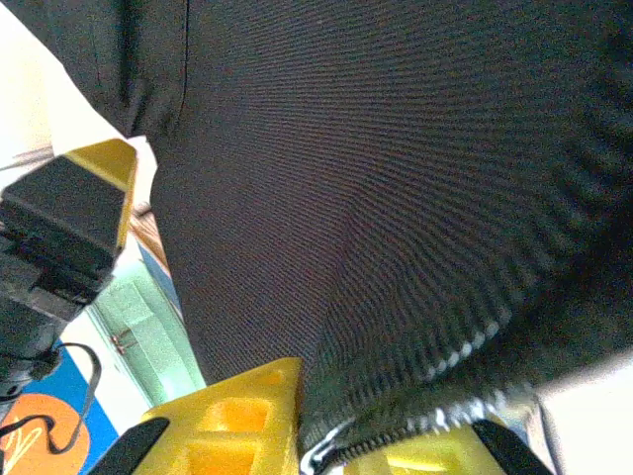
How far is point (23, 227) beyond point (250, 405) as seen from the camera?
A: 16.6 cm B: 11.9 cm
B
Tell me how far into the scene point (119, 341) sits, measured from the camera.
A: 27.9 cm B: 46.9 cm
B
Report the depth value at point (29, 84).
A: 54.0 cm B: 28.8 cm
A
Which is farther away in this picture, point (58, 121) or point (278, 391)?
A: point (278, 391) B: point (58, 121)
B
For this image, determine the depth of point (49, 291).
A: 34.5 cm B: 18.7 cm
B
